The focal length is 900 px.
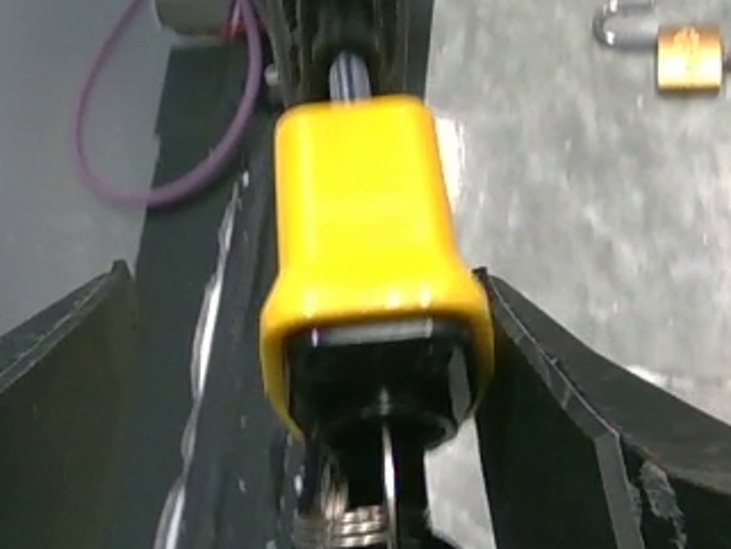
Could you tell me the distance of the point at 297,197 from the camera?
0.116 meters

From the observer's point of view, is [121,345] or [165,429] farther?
[165,429]

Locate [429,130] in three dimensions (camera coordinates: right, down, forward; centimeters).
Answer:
(0.9, -1.9, 12.0)

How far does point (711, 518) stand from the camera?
2.22 inches

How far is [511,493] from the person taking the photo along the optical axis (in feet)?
0.382

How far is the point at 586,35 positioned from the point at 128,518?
1.172 feet

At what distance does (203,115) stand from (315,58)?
40.4 cm

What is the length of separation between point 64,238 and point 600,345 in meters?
0.313

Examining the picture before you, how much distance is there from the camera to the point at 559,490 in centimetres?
9.2

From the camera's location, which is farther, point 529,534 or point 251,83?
point 251,83

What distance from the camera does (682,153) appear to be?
461mm

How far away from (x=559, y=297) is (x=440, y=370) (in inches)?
13.75

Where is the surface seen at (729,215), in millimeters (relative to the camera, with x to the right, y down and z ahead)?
(178, -30, 444)

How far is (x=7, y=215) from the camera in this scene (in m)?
0.552

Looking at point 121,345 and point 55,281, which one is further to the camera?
point 55,281

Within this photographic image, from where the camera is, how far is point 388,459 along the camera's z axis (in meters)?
0.115

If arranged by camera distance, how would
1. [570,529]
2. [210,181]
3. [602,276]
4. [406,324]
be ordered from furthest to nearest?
1. [210,181]
2. [602,276]
3. [406,324]
4. [570,529]

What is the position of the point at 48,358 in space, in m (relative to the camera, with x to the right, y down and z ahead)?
(-0.037, 0.010, 0.106)

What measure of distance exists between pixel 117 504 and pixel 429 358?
0.396 m

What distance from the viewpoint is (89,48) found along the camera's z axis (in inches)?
22.90

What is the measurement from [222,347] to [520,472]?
1.270 ft

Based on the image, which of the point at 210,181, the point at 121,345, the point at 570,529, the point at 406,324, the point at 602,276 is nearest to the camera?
the point at 570,529

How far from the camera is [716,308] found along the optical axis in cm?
43.1
